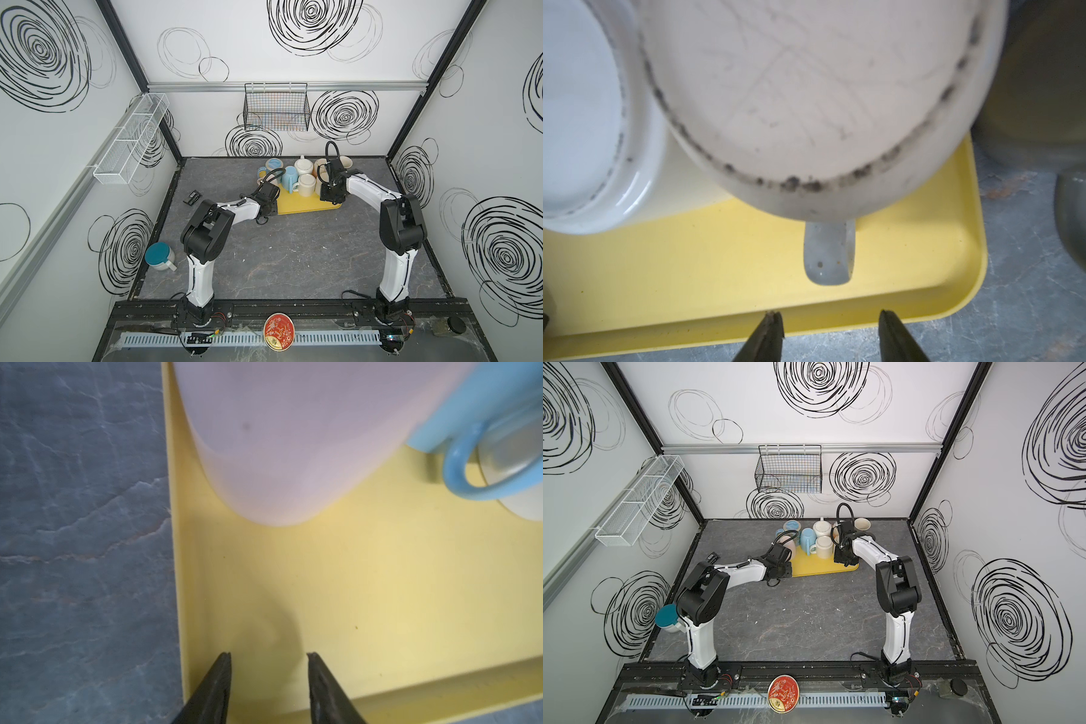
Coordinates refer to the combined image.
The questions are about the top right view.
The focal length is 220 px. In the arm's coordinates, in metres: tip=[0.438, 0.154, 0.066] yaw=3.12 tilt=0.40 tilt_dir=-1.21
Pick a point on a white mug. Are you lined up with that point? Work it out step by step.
White mug: pixel (573, 120)
Where the gripper would land: (840, 269)
Gap right in the picture ≈ -0.071 m
Gap up in the picture ≈ 0.074 m
Picture right, in the arm's axes = (cos(yaw), sin(yaw)) = (cos(3.12), sin(3.12)) = (-1.000, 0.022)
Picture up, in the arm's axes = (-sin(yaw), cos(yaw)) = (-0.022, -1.000)
Move = gap right · picture right + gap up · picture up = -0.071 · (-1.000, 0.022) + 0.074 · (-0.022, -1.000) = (0.069, -0.076) m
Goal = tip + move = (0.438, 0.154) + (0.069, -0.076) = (0.507, 0.078) m
Distance to move = √(0.069² + (-0.076)²) = 0.103 m
Lined up (within 0.02 m)? 0.103 ≥ 0.02, so no
